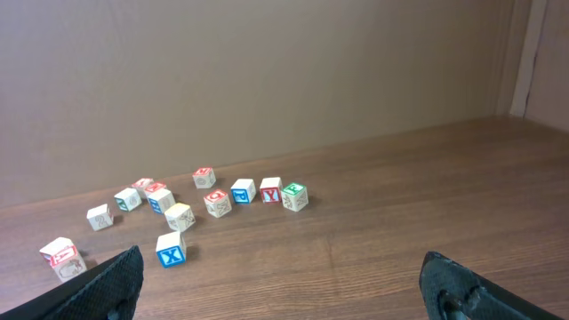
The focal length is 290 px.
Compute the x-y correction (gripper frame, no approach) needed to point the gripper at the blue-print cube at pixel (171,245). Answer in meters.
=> 0.142 left and 0.181 down
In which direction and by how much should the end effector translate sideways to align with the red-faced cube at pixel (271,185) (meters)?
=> 0.019 left
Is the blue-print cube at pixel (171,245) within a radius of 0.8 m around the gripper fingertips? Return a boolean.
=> True
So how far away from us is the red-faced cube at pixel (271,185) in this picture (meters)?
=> 0.463
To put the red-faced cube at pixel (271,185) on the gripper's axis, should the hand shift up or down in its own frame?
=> down
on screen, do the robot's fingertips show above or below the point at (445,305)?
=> Above
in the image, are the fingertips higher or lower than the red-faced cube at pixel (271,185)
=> Lower
